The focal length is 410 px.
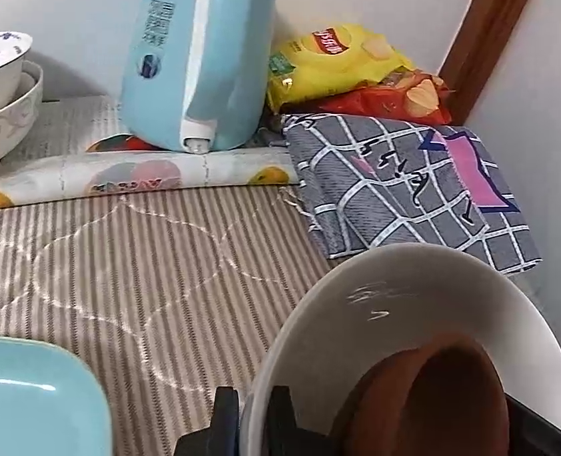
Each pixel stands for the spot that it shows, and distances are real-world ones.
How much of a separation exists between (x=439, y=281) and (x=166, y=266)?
215 mm

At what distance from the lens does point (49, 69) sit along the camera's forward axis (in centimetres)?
39.9

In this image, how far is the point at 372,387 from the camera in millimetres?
94

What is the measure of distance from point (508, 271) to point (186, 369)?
1.107 feet

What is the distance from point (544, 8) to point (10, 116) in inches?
26.29

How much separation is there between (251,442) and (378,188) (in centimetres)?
27.4

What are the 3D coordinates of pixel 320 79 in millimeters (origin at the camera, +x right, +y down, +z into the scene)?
(45, -164, 429)

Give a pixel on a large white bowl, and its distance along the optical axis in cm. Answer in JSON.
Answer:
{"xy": [390, 298], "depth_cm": 12.7}

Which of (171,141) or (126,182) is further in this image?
(171,141)

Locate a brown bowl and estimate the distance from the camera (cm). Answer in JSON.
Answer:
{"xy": [444, 425], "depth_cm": 11.8}

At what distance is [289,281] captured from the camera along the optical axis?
0.315m

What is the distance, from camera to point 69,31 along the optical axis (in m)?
0.379

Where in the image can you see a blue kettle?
(197, 51)

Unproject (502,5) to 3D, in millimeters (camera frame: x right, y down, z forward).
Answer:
(338, -352, 492)

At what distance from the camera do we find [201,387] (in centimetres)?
23.5

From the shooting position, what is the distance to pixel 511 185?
1.832 feet

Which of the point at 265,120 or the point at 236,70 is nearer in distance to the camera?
the point at 236,70

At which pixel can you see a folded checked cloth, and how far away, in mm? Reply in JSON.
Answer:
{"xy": [410, 191], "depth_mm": 377}

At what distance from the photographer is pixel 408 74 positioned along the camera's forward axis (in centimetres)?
43.6

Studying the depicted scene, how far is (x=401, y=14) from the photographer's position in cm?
51.8

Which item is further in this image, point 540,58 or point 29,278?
point 540,58
